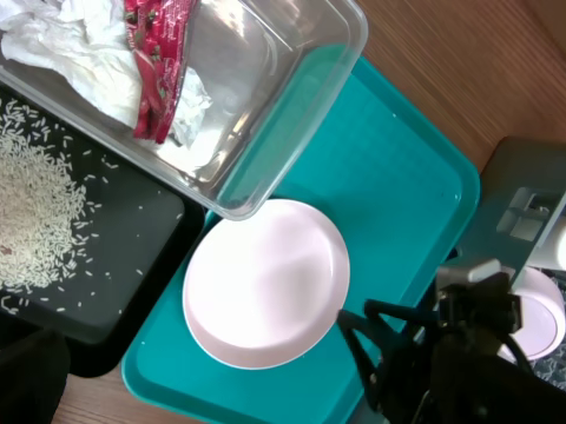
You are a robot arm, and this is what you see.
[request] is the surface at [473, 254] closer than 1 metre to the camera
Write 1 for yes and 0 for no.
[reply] 1
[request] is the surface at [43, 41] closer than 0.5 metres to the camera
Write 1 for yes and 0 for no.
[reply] 1
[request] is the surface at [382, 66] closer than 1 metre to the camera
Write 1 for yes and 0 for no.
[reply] 1
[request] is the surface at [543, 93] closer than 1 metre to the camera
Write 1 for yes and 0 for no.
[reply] 1
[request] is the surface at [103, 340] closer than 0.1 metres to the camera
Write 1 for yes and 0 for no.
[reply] 0
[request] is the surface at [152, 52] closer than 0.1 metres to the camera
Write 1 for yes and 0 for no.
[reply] 0
